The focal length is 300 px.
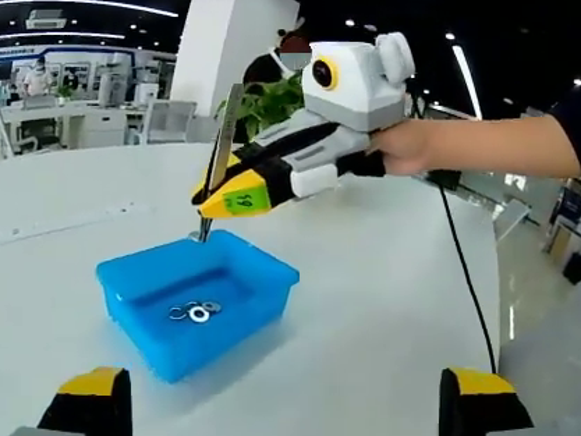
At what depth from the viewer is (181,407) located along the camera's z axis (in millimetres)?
171

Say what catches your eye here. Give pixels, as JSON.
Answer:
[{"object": "thin black cable", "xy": [466, 280]}]

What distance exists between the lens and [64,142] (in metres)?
2.44

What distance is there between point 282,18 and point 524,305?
167.95 inches

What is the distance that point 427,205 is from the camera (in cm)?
107.2

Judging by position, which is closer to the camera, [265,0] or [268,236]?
[268,236]

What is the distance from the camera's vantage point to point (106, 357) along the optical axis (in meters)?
0.19

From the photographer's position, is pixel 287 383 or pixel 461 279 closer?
pixel 287 383

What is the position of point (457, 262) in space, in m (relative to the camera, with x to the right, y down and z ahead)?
(0.369, 0.092, 0.569)

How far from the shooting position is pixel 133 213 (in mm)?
445

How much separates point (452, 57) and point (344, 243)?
15.599 ft

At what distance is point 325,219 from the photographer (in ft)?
2.05

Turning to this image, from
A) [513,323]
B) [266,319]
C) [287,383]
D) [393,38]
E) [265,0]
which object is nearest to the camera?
[393,38]

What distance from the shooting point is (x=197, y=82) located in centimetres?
307.0

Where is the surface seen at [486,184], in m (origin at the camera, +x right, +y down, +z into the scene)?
(3.947, -0.748, 4.953)

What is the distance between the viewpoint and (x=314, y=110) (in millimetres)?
242

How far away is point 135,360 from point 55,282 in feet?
0.49

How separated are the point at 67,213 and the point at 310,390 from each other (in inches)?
17.93
